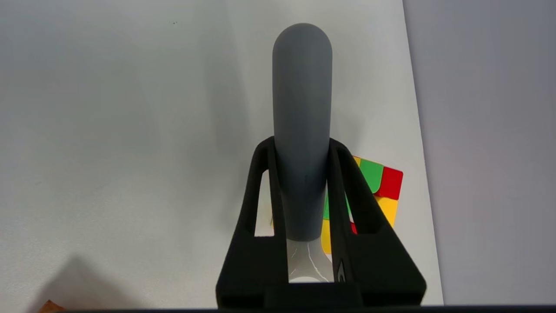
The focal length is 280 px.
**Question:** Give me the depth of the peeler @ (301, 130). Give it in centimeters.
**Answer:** 10.8 cm

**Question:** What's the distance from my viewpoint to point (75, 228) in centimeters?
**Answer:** 14.8 cm

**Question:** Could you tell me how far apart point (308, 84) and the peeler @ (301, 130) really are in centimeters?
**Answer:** 1.7 cm

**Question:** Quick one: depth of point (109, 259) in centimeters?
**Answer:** 15.6 cm

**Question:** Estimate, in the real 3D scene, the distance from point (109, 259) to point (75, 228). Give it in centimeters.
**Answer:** 2.5 cm

